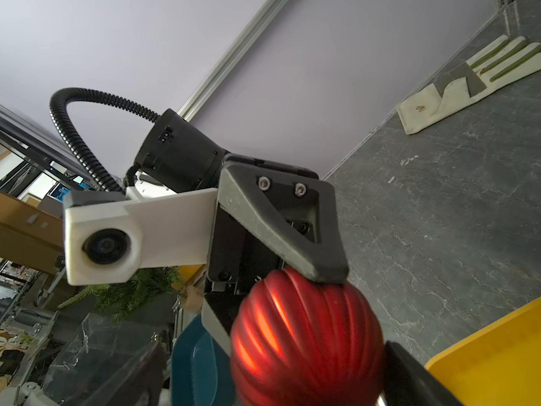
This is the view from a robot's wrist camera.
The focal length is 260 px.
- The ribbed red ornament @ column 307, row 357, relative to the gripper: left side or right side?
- Right.
